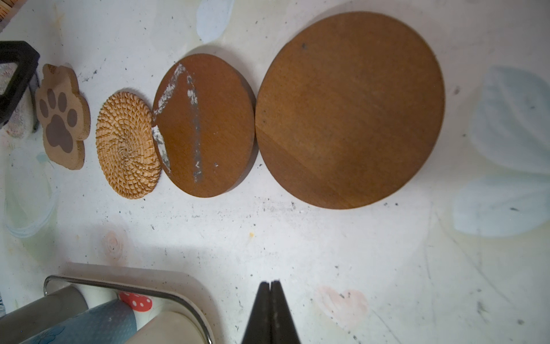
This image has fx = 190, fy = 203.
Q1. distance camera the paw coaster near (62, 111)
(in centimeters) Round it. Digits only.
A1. 25

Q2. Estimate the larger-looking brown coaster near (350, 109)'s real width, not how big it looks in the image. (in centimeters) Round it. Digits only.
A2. 11

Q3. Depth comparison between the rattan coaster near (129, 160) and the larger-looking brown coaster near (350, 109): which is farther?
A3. rattan coaster

